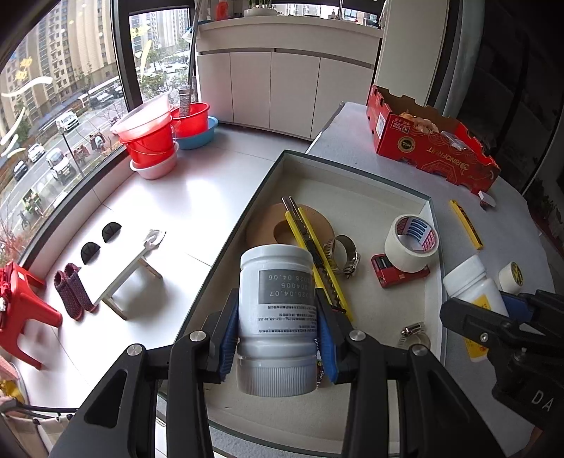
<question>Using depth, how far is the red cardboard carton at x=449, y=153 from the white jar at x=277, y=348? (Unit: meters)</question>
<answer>They're about 0.428 m apart.</answer>
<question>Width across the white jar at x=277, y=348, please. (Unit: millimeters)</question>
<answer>Something like 35 mm.</answer>
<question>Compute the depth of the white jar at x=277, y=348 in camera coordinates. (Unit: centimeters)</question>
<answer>8.0 cm from the camera.</answer>
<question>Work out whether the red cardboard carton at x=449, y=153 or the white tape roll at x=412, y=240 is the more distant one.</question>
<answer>The more distant is the red cardboard carton.</answer>
